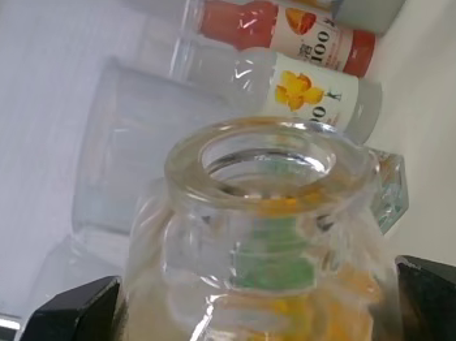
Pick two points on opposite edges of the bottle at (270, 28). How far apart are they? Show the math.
Physical size ≈ 19.6 cm
Edge pixels: (185, 10), (373, 52)
Size in the image = √((373 - 185)² + (52 - 10)²) = 193 px
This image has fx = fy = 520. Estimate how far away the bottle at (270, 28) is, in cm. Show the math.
Depth = focal length · physical size / size in the image = 520 · 19.6 / 193 = 52.8 cm
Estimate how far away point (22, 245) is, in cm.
67.4
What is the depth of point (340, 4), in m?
0.472
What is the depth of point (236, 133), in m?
0.111
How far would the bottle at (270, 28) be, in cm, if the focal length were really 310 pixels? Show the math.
Depth = focal length · physical size / size in the image = 310 · 19.6 / 193 = 31.5 cm
